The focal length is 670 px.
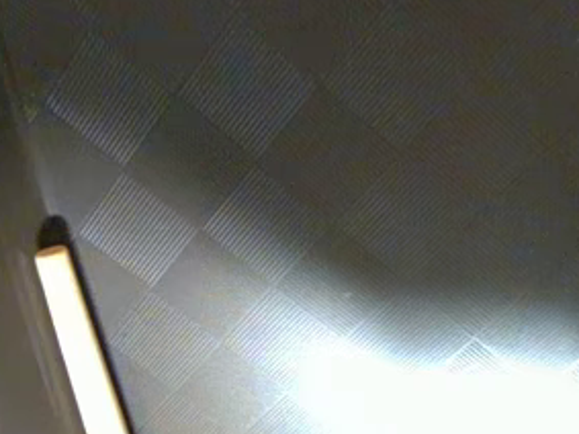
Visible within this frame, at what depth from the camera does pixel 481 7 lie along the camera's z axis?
7.4 cm

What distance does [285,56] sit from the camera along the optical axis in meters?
0.080

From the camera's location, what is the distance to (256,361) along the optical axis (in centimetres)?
9.7

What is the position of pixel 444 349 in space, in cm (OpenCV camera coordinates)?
(2.2, 1.8, 9.1)

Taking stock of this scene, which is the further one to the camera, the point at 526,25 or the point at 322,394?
the point at 322,394

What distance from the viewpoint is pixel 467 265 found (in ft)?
0.281

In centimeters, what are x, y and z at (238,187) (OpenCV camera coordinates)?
(-0.6, -0.4, 8.7)

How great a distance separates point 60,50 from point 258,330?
0.045m

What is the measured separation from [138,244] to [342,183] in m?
0.030

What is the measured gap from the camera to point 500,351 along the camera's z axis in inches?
3.52

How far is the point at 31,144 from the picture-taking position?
8.9cm

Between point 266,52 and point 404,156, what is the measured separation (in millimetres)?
21

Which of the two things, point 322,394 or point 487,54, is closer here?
point 487,54

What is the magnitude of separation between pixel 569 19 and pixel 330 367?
0.055 m

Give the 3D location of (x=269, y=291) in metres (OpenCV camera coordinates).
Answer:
(-0.003, 0.010, 0.092)

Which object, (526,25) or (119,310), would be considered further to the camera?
(119,310)

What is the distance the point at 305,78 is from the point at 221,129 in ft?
0.041

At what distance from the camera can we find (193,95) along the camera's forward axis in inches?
3.28

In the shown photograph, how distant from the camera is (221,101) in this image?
8.3 centimetres

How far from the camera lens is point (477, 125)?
79 mm
